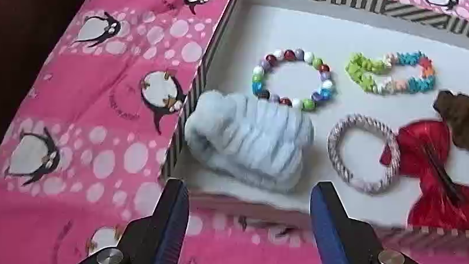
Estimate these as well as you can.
Q1. Suppose the red bow and the pale blue scrunchie swapped spots. In the image, which side of the pale blue scrunchie would the red bow then be on: right or left?
A1. Left

Q2. Camera's view: is rightward or leftward the way to push the red bow so it ends up touching the pale blue scrunchie?
A2. Leftward

